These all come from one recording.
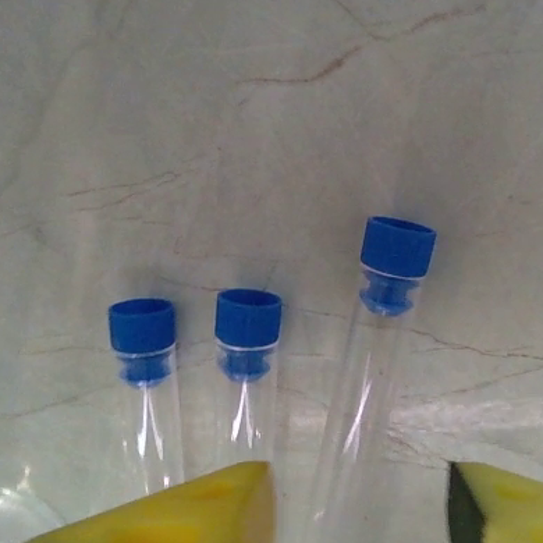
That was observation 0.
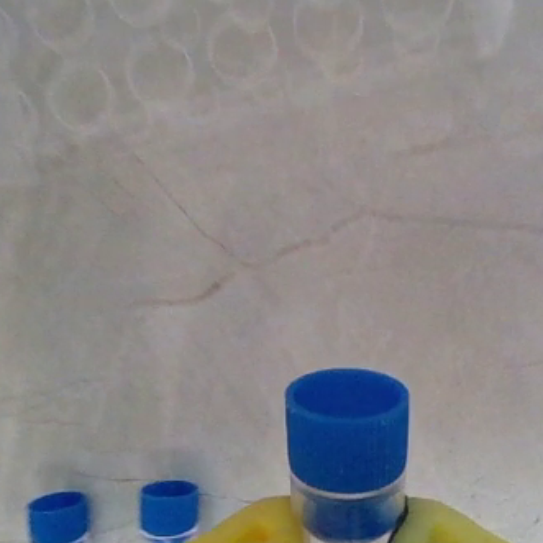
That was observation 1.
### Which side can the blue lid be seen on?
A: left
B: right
A

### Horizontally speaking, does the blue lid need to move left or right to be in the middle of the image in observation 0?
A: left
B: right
A

